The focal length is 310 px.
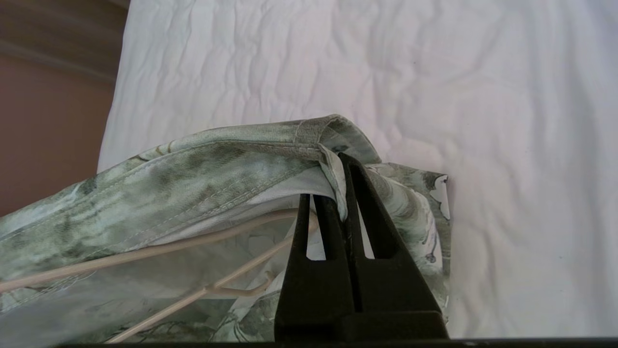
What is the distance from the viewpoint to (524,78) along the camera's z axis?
0.879ft

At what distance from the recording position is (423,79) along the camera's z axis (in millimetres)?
320

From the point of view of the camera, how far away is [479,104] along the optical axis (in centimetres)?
28.8

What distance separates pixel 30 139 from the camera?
124.3cm

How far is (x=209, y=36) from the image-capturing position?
525 millimetres

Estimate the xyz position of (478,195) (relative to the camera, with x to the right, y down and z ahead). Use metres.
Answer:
(0.150, 0.018, 0.276)

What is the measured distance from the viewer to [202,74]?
0.53 meters

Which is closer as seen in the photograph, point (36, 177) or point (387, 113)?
point (387, 113)

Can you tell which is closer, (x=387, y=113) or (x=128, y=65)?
(x=387, y=113)

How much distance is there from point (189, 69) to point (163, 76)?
3.13 inches

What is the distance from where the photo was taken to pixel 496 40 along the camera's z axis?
282 millimetres

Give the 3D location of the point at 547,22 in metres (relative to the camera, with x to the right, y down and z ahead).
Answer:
(0.200, -0.129, 0.260)

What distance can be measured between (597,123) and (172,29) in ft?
2.14

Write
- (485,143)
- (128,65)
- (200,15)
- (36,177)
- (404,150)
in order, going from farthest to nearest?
(36,177) > (128,65) > (200,15) > (404,150) > (485,143)

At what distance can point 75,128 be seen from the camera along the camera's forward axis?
1.35 metres

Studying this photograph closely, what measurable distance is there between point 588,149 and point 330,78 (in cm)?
26.1

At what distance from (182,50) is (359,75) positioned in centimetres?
37.3
